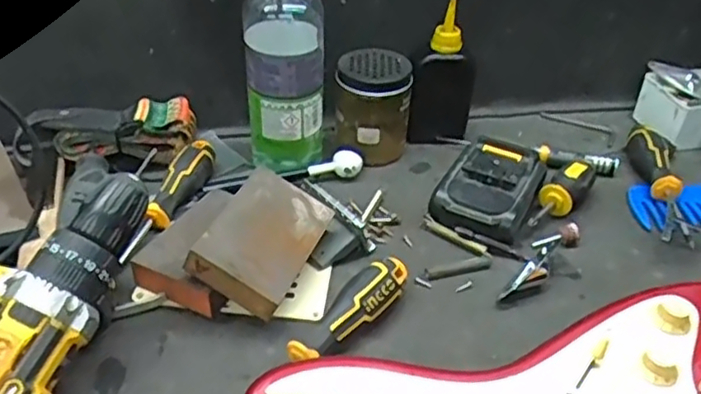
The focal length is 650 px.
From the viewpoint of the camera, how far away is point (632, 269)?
0.521 metres

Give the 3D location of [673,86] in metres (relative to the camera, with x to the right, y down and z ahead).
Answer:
(0.331, -0.114, 0.665)

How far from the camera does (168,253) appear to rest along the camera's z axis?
0.470m

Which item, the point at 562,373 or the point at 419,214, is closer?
the point at 562,373

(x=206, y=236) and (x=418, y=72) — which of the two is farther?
(x=418, y=72)

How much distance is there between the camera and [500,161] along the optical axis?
0.561 meters

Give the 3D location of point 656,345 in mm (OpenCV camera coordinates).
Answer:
(183, 89, 390)

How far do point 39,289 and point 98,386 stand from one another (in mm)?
89

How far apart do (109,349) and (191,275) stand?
0.238ft

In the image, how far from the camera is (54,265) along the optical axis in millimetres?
371

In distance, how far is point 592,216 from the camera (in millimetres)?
557

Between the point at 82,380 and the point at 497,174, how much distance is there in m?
0.353

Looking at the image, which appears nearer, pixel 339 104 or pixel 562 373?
pixel 562 373

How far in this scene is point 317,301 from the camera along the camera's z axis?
18.73 inches

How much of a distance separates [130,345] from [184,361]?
0.130ft

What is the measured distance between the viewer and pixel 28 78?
2.020 ft

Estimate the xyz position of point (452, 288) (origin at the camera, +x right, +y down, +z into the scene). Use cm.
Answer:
(7.8, 7.0, 49.5)

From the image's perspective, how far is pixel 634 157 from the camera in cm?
63.2

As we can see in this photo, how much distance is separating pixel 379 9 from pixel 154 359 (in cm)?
37.0

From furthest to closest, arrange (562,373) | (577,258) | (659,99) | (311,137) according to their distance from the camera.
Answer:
(659,99)
(311,137)
(577,258)
(562,373)

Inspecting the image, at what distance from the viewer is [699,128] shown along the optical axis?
64.4 cm

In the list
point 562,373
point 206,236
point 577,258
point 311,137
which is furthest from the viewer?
point 311,137

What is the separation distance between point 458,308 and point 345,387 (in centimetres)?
13.7
